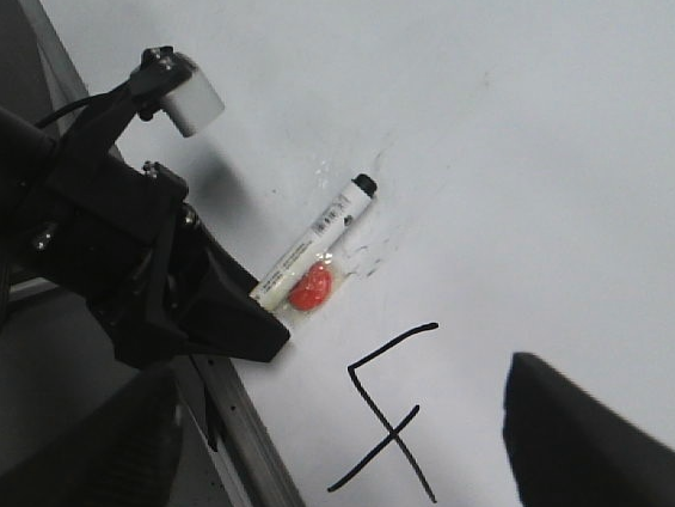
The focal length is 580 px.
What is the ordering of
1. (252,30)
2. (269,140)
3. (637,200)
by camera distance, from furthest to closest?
(252,30) > (269,140) > (637,200)

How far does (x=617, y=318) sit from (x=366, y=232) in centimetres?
13.3

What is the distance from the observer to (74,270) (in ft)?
0.850

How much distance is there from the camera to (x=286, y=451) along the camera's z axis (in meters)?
0.319

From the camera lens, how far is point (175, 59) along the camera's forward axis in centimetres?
25.2

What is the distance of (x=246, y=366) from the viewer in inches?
13.54

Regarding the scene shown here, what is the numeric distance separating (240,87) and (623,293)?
271 mm

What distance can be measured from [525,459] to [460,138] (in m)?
0.228

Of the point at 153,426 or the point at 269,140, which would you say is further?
the point at 269,140

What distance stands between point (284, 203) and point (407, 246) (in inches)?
3.49

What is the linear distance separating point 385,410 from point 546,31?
208 mm

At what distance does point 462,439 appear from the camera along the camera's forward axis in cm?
27.6

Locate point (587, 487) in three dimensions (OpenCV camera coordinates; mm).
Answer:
(35, 33, 83)

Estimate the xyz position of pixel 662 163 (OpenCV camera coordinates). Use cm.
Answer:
(14.2, -3.9, 25.5)

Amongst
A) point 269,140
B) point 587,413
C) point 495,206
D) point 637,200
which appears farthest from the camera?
point 269,140

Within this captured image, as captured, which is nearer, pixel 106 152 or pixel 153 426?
pixel 153 426

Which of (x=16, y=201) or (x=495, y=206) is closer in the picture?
(x=16, y=201)

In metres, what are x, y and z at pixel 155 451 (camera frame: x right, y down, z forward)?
(-0.030, 0.033, 0.098)

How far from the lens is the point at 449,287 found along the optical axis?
29.4 cm

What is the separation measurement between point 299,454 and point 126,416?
0.241 metres

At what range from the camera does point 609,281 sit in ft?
0.842

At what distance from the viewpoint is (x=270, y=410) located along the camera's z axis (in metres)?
0.330

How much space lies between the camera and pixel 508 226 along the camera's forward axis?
28.5cm
